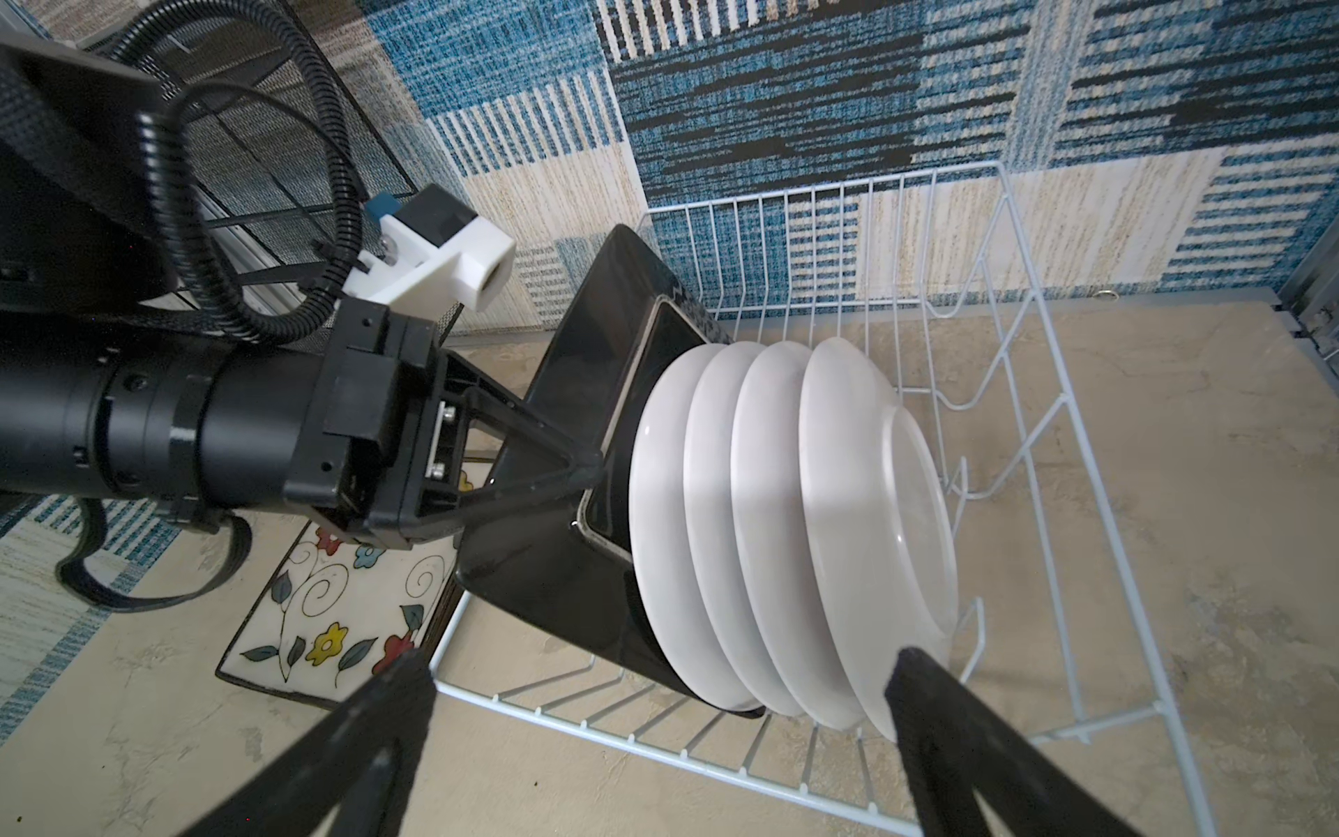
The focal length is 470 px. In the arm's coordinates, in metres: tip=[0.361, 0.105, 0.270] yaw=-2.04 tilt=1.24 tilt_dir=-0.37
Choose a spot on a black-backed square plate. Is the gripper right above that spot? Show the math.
Black-backed square plate: pixel (580, 550)
Spot straight below the gripper: (786, 824)
Error right in the picture: about -0.060 m
Error up in the picture: about 0.075 m
Picture right, in the arm's axes = (cos(yaw), sin(yaw)) = (cos(-2.04), sin(-2.04)) = (-0.452, -0.892)
Picture up, in the arm's axes = (-sin(yaw), cos(yaw)) = (0.892, -0.452)
Move = error right * picture right + error up * picture up = -0.060 * (-0.452, -0.892) + 0.075 * (0.892, -0.452) = (0.094, 0.020) m
Target = tip + move = (0.361, 0.105) + (0.094, 0.020) = (0.455, 0.125) m
Distance to move = sqrt(0.094^2 + 0.020^2) = 0.096 m
Lined up (within 0.02 m)? 0.096 >= 0.02, so no
